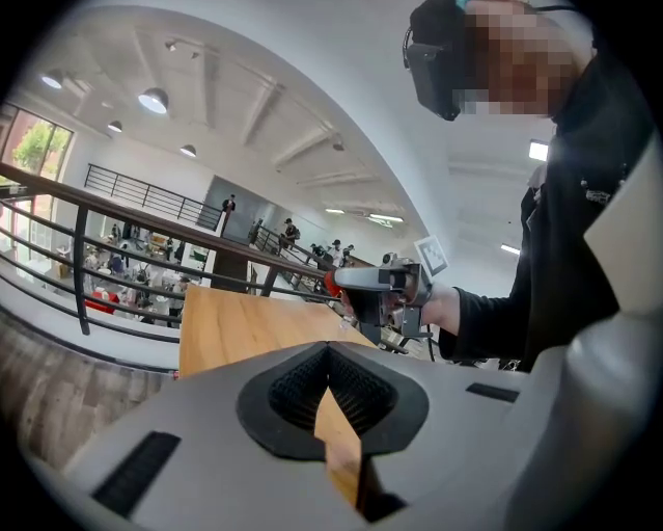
Give me the range from the camera to point (366, 211). Tell me briefly. The camera is 4.5m from point (366, 211).
need distance point (366, 211) to point (188, 217)
Tell me briefly. They're about 5.5m apart.
Could you estimate how far point (188, 217) is from the camera? Tell me briefly. I'd estimate 3.7m.
What's the depth to point (348, 175)? Tell me briefly. About 3.7m from the camera.
Estimate depth: point (208, 182). Tell me briefly. Maybe 3.7m.
What is the distance between the camera and point (248, 229)? Tell me briefly. 5.0m, roughly.
Which of point (395, 299) and point (213, 164) is the camera farther from? Tell me briefly. Point (213, 164) is the more distant one.
Compute the norm of the vector from point (248, 229) to point (208, 182). Tell me briefly. Around 2.0m, point to point.
